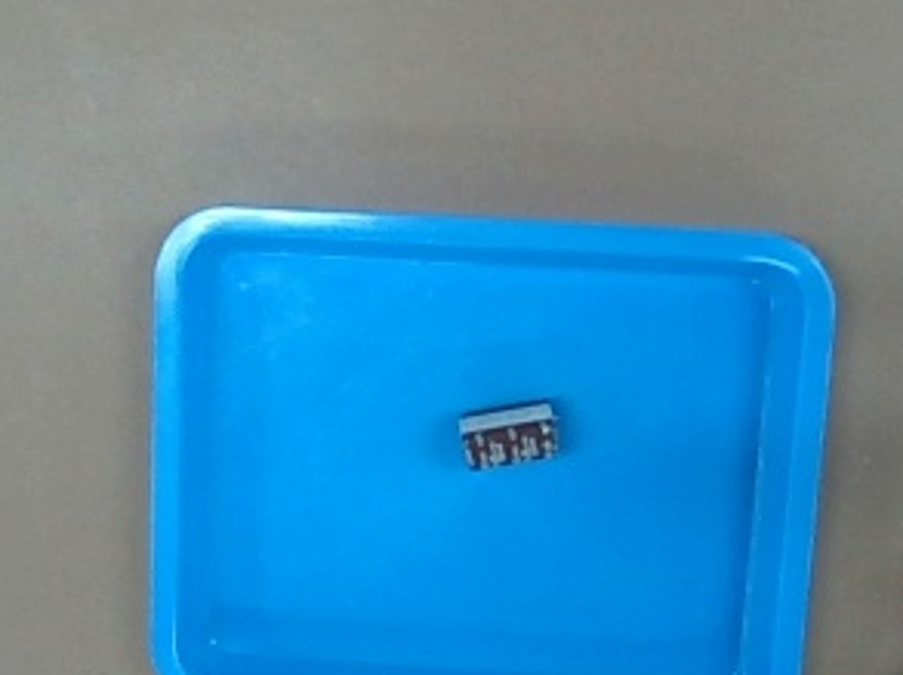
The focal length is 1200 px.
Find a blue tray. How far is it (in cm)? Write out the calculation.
Location: (596, 593)
Edge pixels: (154, 459), (816, 494)
Apparent size = √((816 − 154)² + (494 − 459)²) = 663 px
True size ≈ 33.4 cm
Depth = focal length × true size / apparent size = 1200 × 33.4 / 663 = 60.5 cm
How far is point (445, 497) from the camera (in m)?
0.63
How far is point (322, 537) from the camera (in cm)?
63.8
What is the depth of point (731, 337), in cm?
61.4
